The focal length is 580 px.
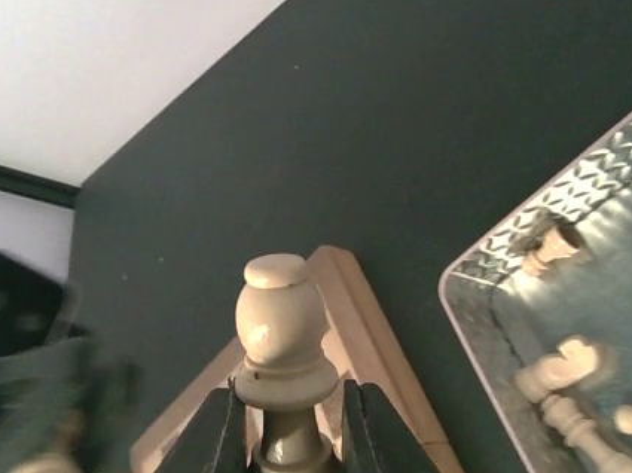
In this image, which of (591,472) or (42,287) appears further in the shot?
(591,472)

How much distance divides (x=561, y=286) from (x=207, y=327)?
1.033 ft

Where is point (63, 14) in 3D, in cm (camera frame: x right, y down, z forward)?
(-26.0, -22.9, 57.2)

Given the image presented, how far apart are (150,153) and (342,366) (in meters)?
0.443

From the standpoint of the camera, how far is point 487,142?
343mm

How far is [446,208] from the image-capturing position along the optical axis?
35.5 cm

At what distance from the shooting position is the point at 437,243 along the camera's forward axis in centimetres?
35.4

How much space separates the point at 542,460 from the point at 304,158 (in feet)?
0.947

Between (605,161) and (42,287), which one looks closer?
(42,287)

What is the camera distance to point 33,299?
23.0 cm

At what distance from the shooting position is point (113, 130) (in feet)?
2.528

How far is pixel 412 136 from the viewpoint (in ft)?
1.268

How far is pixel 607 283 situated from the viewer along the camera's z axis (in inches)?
10.87

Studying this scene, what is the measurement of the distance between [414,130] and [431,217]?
0.065 metres

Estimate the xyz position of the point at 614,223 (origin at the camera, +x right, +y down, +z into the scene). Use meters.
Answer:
(0.138, -0.006, 0.278)

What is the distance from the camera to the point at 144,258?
0.639 meters

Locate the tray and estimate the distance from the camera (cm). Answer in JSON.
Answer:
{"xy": [595, 191], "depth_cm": 27.3}

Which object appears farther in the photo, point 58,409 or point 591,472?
point 591,472
